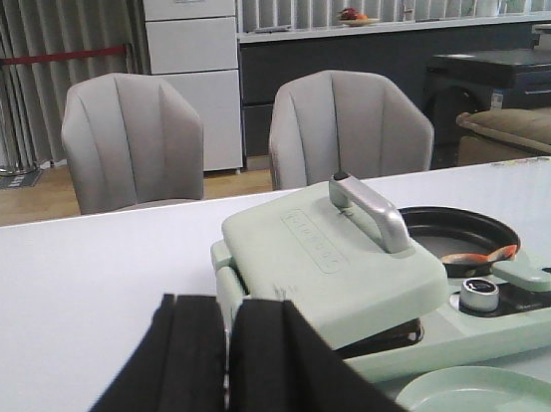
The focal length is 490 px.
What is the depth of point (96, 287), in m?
0.679
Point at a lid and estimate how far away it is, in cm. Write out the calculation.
Position in the image: (346, 261)
Edges: (250, 295), (406, 234)
Span in pixels = sqrt((406 - 250)^2 + (295 - 234)^2) = 168 px
True span ≈ 15.6 cm
Depth = focal length * true span / span in pixels = 490 * 15.6 / 168 = 45.5 cm
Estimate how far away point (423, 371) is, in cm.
45.1
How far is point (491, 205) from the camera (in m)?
0.857
